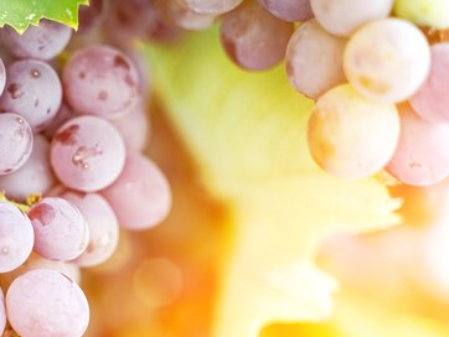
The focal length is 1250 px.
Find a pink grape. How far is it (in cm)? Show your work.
Pixel: (352, 133)
Endpoints: (313, 110), (391, 156)
Span in the image = √((391 − 313)² + (156 − 110)²) = 91 px
Physical span ≈ 1.9 cm
Depth = focal length × physical span / span in the image = 1250 × 1.9 / 91 = 26.1 cm
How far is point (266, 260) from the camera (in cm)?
35.9
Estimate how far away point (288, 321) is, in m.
0.35
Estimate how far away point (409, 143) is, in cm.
26.7
